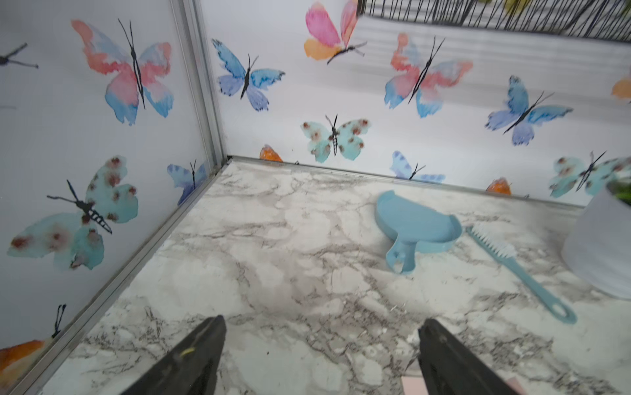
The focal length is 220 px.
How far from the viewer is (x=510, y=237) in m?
0.390

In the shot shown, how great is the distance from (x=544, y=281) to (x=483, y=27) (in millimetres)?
384

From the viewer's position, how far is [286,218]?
37.3cm

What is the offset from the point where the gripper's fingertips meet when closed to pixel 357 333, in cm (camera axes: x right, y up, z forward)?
(4.3, -8.7, 15.1)

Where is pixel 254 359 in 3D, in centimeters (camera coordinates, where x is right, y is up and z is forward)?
(-6.4, -14.7, 22.0)

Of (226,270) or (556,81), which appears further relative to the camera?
(556,81)

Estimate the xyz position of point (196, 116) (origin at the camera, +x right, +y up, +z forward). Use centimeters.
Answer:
(-26.4, 17.1, 47.5)

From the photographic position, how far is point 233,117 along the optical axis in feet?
1.631

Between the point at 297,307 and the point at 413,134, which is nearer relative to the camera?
the point at 297,307

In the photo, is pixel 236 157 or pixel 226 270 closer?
pixel 226 270

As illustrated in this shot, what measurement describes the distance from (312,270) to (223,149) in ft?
1.277

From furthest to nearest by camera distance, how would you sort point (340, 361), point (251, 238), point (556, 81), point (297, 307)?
point (556, 81)
point (251, 238)
point (297, 307)
point (340, 361)

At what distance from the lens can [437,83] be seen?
418 mm

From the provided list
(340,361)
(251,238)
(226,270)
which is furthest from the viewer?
(251,238)

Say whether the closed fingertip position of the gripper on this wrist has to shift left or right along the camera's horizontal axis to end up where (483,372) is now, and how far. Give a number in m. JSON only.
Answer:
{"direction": "right", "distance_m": 0.051}

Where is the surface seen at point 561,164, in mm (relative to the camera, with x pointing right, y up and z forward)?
(515, 73, 467)

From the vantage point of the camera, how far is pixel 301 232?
0.352 m

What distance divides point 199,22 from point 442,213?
1.826 feet

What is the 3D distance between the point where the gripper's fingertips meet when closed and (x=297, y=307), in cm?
18.2

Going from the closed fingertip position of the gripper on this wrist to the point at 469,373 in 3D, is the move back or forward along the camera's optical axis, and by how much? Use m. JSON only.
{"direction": "back", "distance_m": 0.027}

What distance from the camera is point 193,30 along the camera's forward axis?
1.315 ft

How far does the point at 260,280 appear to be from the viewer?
28.5 cm

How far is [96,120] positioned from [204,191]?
0.545ft

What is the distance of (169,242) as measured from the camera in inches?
12.40

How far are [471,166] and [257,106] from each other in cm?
48.7

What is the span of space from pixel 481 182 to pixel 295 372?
0.533m

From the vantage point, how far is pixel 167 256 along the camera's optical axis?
29.9 centimetres
